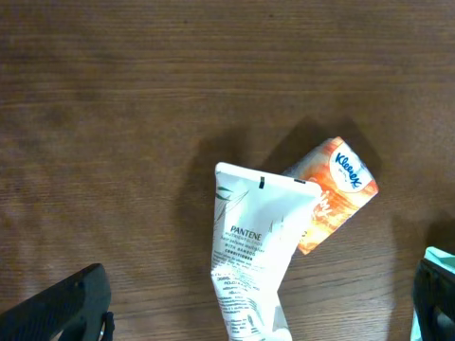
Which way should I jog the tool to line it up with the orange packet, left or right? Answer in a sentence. I'd say right.
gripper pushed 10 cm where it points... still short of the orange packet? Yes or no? Yes
